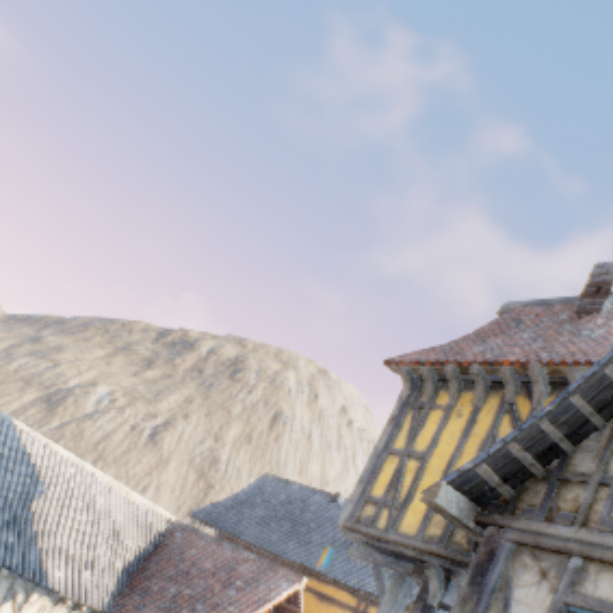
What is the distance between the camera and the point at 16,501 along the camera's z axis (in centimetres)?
1545

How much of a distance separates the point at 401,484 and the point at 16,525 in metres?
9.48

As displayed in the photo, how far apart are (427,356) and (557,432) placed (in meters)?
5.03

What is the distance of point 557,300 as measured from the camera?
46.2ft

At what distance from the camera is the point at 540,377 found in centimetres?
996

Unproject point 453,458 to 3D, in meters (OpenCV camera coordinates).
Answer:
(2.19, 2.35, 10.39)

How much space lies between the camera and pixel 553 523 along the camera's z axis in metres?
6.65

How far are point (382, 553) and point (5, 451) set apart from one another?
9.77 meters

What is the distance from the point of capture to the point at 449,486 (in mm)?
7172

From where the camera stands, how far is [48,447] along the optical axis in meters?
17.3

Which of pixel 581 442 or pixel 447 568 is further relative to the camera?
pixel 447 568

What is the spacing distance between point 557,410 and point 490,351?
4.49 meters

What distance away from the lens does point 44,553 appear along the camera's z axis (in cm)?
1525

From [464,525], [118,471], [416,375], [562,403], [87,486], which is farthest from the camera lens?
[118,471]

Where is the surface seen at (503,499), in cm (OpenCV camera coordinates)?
(207, 208, 727)

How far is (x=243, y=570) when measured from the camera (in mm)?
17019

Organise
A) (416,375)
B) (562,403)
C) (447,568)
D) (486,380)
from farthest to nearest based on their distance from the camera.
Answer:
1. (416,375)
2. (486,380)
3. (447,568)
4. (562,403)

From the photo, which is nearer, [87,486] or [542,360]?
[542,360]

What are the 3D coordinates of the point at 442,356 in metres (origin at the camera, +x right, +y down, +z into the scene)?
(2.23, 0.93, 11.75)

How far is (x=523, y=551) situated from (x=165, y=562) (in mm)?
13702

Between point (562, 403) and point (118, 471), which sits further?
point (118, 471)

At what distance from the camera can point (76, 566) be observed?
15.9 m

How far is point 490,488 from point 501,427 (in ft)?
10.3
